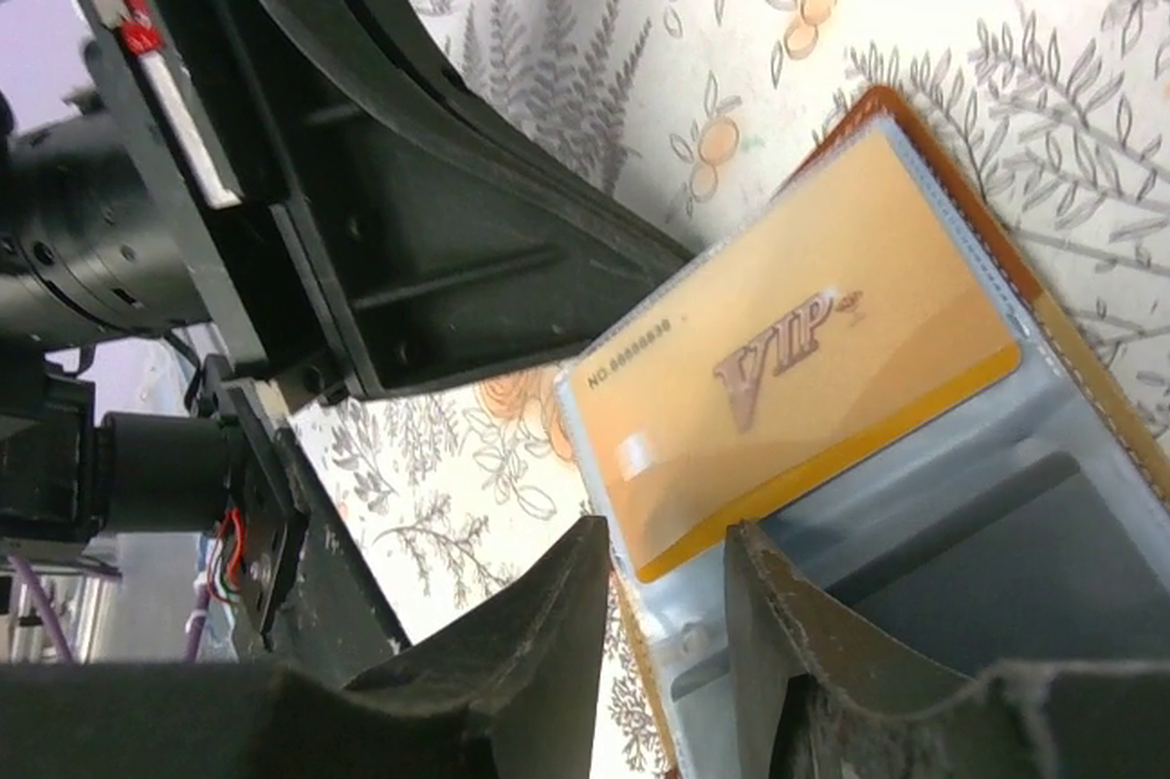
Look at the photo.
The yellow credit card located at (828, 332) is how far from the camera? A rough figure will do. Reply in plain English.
From the lens, the yellow credit card located at (828, 332) is about 0.14 meters away.
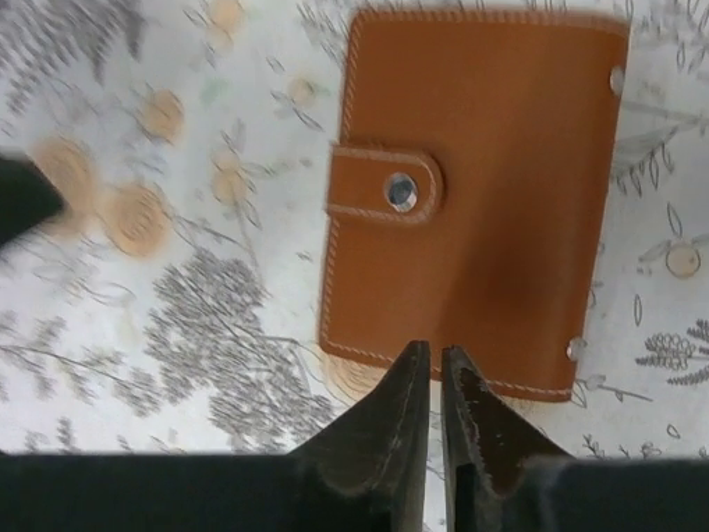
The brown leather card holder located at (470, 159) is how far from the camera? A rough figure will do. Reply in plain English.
From the lens, the brown leather card holder located at (470, 159) is about 0.16 meters away.
